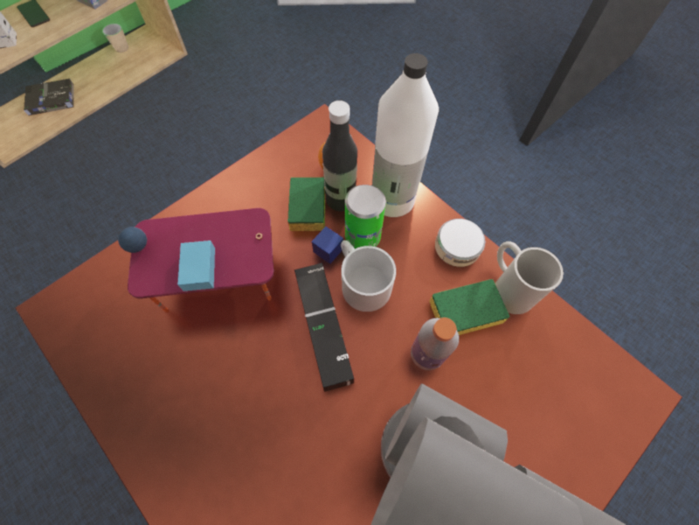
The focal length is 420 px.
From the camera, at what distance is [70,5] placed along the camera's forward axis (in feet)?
5.327

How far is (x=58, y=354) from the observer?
2.264ft

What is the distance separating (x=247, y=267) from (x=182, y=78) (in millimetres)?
1628

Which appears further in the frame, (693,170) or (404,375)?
(693,170)

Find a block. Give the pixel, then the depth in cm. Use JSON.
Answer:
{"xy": [197, 266], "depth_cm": 62.3}

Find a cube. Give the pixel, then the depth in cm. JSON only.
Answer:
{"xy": [327, 245], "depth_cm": 73.8}

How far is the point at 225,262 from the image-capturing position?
25.74 inches

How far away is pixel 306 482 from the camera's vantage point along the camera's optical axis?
2.006 ft

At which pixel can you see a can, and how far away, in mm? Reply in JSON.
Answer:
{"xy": [363, 215], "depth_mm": 670}

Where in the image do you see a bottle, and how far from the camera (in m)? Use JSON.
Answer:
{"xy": [339, 157], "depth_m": 0.683}

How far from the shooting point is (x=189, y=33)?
2.042 metres

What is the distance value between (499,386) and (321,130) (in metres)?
0.612

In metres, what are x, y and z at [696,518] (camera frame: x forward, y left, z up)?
(1.168, -0.964, -0.709)

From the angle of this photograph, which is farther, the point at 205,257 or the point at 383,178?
the point at 383,178

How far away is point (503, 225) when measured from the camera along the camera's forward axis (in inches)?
62.19

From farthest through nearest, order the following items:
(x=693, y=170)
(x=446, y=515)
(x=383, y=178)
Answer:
(x=693, y=170) → (x=383, y=178) → (x=446, y=515)

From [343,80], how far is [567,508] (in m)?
1.918

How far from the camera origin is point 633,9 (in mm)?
1447

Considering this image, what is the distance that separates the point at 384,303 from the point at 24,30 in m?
1.778

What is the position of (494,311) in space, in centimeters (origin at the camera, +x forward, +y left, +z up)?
(69.5, -23.9, -8.2)

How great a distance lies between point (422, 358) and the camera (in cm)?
64.0
